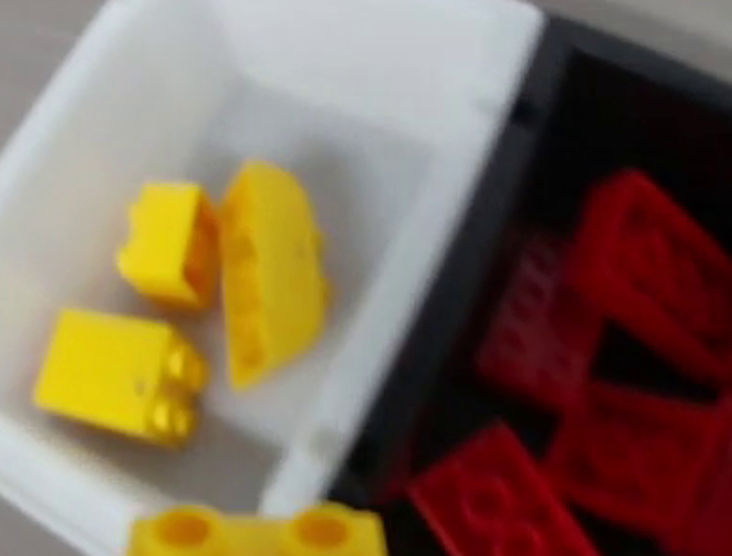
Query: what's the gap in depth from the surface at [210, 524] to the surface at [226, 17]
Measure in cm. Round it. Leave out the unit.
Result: 17
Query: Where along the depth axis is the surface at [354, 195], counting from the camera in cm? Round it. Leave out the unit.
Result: 27
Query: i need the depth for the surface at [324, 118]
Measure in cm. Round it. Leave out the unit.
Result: 28
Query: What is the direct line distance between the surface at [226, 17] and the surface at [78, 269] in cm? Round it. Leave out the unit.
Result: 10
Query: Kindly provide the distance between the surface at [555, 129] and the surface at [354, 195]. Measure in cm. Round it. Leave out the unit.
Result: 9
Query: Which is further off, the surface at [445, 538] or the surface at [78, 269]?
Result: surface at [78, 269]
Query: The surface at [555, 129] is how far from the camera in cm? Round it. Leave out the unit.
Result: 20
